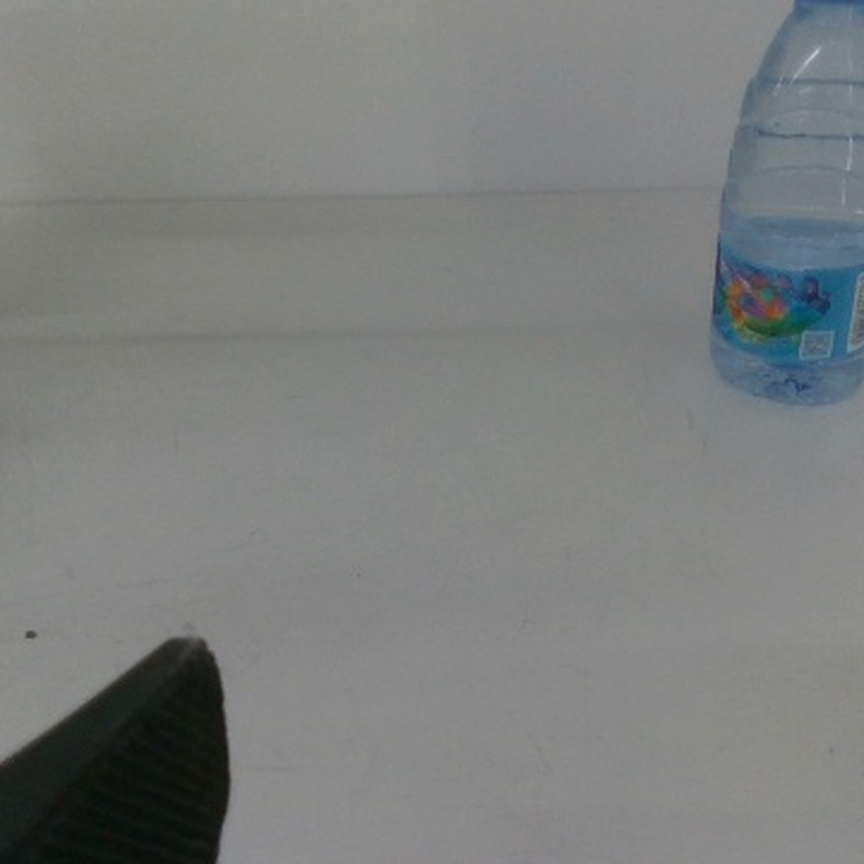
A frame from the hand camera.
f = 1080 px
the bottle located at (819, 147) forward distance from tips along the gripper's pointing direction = 29.2 centimetres
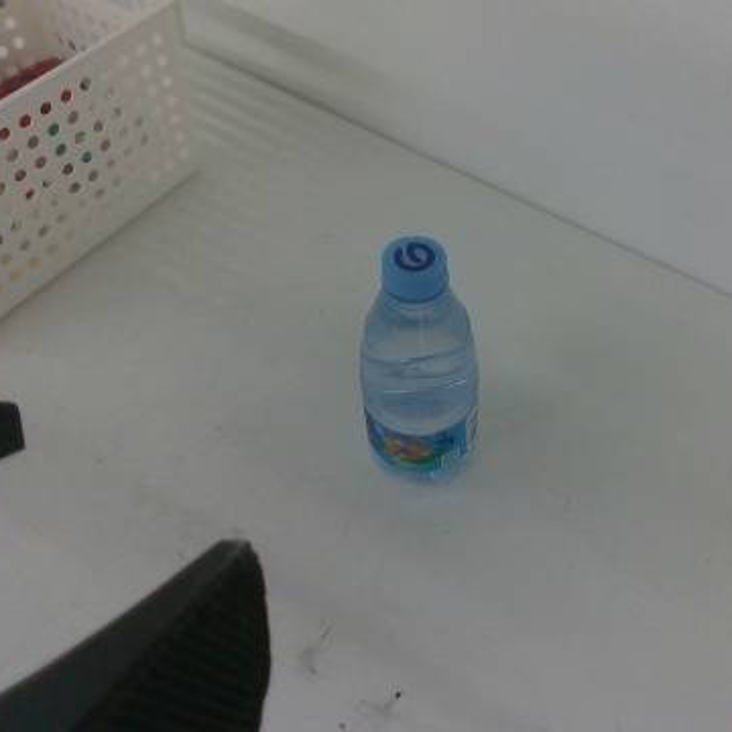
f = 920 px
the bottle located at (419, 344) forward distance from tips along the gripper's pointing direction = 33.4 centimetres
